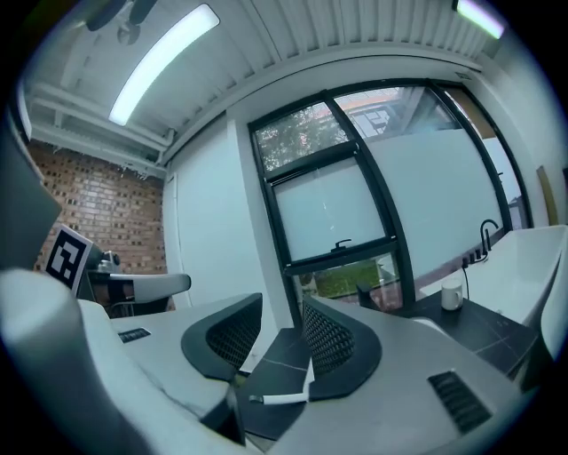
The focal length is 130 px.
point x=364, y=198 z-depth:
116 cm
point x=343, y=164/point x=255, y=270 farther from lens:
point x=343, y=164
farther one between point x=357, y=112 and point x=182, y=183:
point x=182, y=183
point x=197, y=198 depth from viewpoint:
138 cm
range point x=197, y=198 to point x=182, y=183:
52 cm
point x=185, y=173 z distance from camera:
155 cm
